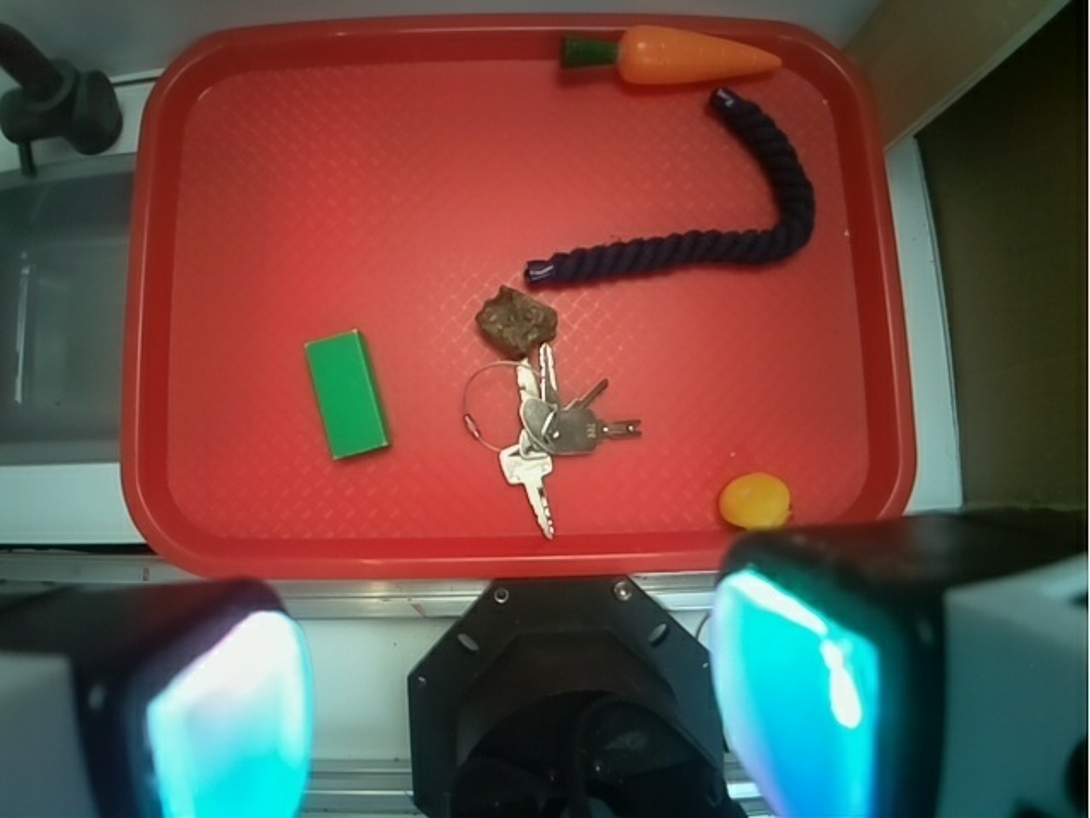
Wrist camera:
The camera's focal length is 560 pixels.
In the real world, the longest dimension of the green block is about 66 mm.
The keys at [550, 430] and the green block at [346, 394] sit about 110 mm from each other.
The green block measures 33 mm across.
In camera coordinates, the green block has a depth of 297 mm.
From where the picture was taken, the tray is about 313 mm away.
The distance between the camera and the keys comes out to 300 mm.
